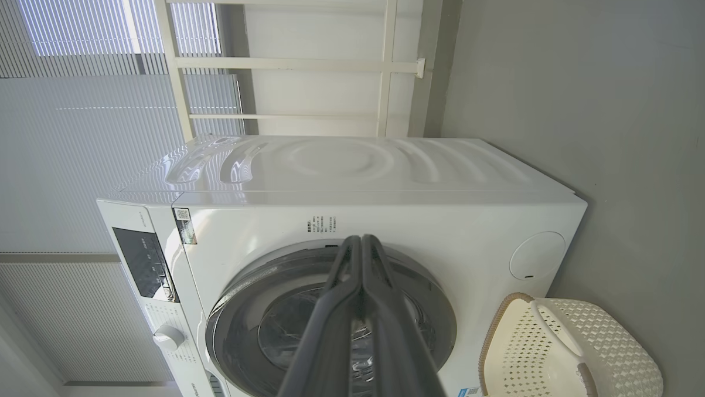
- viewer distance to the white railing located at [293, 63] (cm): 103.0
- proximity winner the spot at pixel [197, 92] vs the spot at pixel [656, 313]: spot at pixel [656, 313]
- camera depth of the spot at pixel [615, 10] (cm): 42.2
- 3D dist the white railing located at [293, 63] to the spot at pixel [524, 237] (cm): 92.5
- estimated 3D distance, the spot at pixel [615, 10] to the spot at pixel [203, 179] (cm): 70.8
